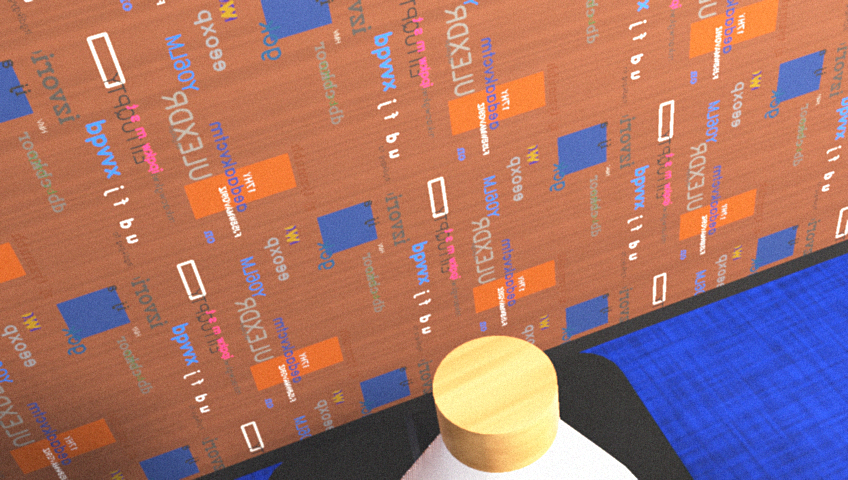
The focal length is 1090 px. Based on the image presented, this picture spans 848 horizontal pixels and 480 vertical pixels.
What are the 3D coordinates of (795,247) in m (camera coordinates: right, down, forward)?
(0.175, 0.004, 0.514)

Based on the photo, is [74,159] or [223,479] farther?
[223,479]

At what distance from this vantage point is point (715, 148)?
1.482 feet

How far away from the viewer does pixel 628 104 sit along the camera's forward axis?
419 mm

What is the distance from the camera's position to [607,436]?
60.8 centimetres

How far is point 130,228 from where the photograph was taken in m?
0.375

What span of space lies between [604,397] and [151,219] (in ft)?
1.097

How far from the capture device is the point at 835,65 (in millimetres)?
445

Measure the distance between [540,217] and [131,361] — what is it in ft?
0.559

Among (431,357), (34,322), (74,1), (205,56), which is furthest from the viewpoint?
(431,357)

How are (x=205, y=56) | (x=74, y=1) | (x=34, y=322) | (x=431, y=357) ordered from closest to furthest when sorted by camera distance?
(x=74, y=1), (x=205, y=56), (x=34, y=322), (x=431, y=357)

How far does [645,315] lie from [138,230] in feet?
0.801

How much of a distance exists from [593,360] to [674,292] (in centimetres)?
15.2

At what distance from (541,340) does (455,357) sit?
22.8cm

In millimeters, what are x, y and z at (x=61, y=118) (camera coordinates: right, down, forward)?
(-113, -38, 340)

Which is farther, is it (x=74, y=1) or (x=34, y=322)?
(x=34, y=322)

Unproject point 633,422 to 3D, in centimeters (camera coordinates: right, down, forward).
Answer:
(11.8, 10.3, 61.2)

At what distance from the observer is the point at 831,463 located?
0.589 metres

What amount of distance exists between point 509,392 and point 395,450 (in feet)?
1.211

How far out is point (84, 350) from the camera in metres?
0.403

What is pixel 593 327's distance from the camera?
0.500 meters

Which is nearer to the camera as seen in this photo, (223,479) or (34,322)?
(34,322)

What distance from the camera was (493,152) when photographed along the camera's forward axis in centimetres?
41.1
